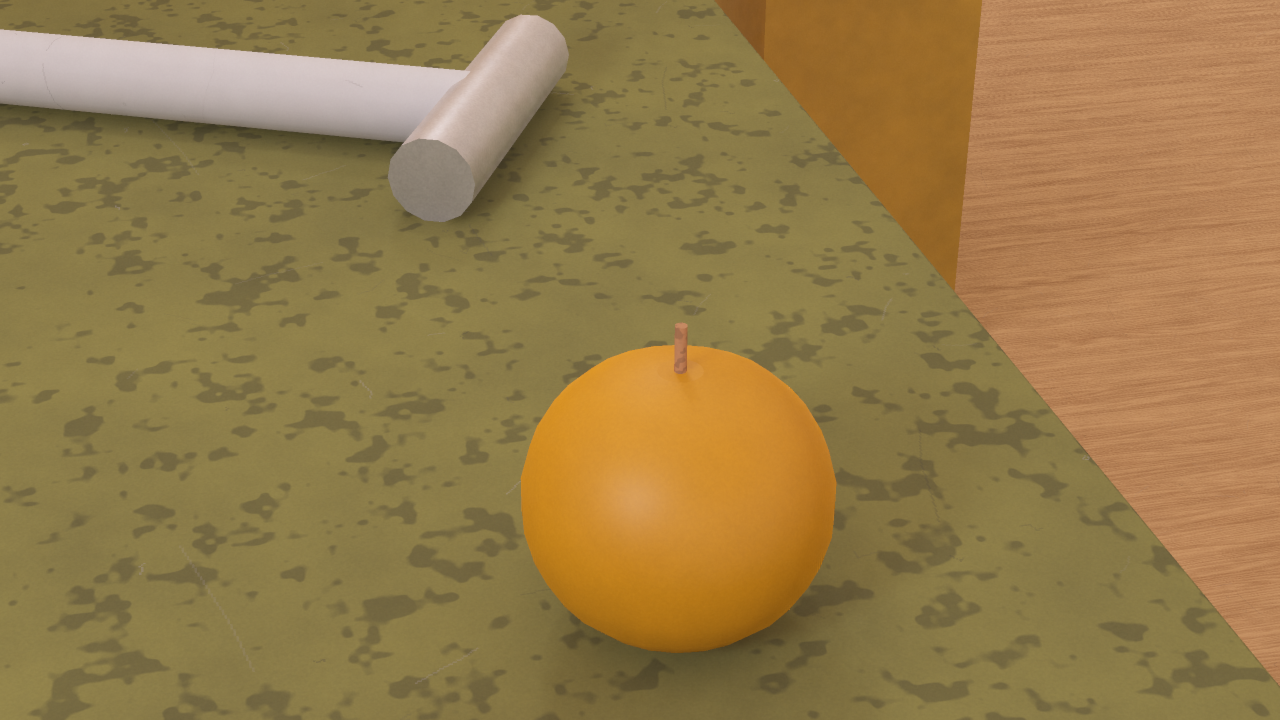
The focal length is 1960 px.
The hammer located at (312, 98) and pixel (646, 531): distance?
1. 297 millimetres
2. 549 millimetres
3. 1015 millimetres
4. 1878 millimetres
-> 1.
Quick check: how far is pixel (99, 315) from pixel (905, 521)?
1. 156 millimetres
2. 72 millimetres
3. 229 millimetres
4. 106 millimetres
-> 3.
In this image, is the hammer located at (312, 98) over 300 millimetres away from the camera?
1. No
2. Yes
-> 2.
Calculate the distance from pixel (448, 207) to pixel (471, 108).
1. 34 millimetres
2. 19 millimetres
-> 1.
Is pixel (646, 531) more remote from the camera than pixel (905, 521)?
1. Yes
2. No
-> 2.
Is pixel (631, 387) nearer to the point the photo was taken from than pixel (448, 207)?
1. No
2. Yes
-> 2.
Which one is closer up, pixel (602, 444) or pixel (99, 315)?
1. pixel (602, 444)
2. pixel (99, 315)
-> 1.
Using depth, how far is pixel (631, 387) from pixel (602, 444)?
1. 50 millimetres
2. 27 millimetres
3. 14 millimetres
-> 3.
